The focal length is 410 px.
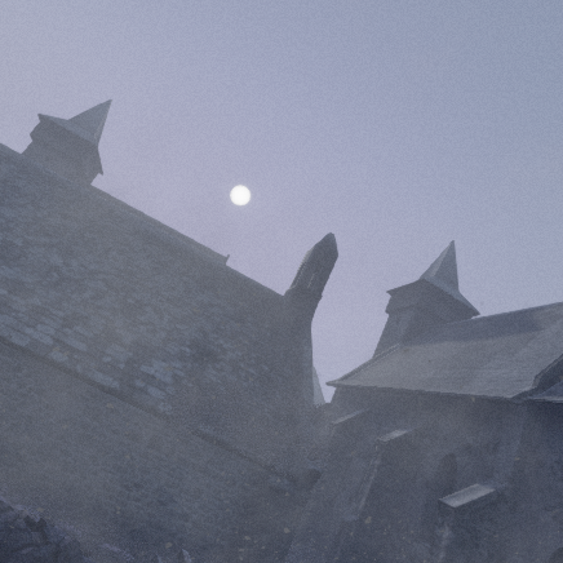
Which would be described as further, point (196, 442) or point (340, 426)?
point (340, 426)

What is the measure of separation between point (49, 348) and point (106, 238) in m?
6.29

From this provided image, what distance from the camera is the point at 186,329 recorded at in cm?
1408

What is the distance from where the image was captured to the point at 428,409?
15224 millimetres

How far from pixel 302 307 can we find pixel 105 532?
11461 mm

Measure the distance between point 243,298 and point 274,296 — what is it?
204 cm

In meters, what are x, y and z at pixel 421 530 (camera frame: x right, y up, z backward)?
(4.28, -7.57, -12.85)

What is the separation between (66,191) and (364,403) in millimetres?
16405

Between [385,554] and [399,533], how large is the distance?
2.80ft

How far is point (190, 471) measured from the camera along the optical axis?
11049 mm

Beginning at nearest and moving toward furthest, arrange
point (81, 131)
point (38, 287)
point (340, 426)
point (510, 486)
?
point (510, 486)
point (38, 287)
point (340, 426)
point (81, 131)

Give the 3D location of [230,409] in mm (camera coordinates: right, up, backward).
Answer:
(-1447, -3644, -11917)

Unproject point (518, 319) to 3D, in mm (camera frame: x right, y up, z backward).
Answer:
(10532, -1683, -18304)

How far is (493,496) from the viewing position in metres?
10.6

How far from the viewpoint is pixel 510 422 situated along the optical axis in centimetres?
1157

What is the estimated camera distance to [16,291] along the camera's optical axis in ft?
38.4

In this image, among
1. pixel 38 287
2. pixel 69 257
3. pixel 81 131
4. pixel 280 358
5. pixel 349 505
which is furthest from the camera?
pixel 81 131

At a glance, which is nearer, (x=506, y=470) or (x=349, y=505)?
(x=506, y=470)

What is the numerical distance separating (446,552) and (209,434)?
6.37 meters

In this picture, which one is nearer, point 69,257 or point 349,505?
point 69,257

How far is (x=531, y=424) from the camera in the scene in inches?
443

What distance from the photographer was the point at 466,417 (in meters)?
13.2

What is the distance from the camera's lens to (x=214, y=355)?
13.8m
